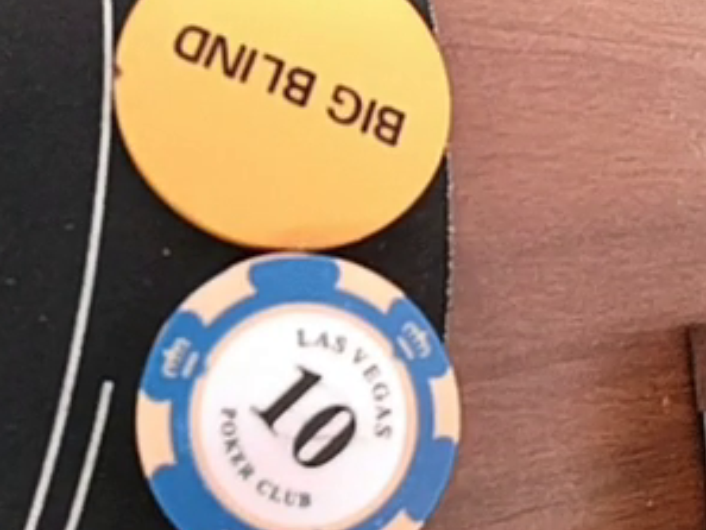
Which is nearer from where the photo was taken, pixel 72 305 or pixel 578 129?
pixel 72 305

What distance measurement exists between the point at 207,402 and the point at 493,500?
50 mm

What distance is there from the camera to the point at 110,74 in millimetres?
109

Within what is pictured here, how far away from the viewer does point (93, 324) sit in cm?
10.2

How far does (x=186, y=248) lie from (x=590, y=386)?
2.63 inches

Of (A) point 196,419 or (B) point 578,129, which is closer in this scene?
(A) point 196,419

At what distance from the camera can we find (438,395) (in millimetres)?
99

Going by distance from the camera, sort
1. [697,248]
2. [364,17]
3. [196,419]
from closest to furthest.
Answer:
1. [196,419]
2. [364,17]
3. [697,248]

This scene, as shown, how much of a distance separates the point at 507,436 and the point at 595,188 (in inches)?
1.74

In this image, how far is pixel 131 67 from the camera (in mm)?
107

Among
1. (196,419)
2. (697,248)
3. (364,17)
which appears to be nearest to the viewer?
(196,419)

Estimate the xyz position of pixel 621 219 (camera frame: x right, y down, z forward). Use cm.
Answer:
(4.6, -0.8, 13.3)

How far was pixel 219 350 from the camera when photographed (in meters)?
0.092

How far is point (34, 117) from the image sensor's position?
0.104 m

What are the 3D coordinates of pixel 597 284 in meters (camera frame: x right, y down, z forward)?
(0.040, 0.003, 0.129)

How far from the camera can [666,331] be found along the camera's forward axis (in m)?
0.132

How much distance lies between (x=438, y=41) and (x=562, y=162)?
0.028 meters

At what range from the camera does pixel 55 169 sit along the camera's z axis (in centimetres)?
10.4

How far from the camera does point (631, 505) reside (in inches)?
4.88

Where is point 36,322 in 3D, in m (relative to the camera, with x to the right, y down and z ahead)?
(-0.041, 0.007, 0.100)

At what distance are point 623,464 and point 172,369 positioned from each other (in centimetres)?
7.7

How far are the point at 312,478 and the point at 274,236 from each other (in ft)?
0.109
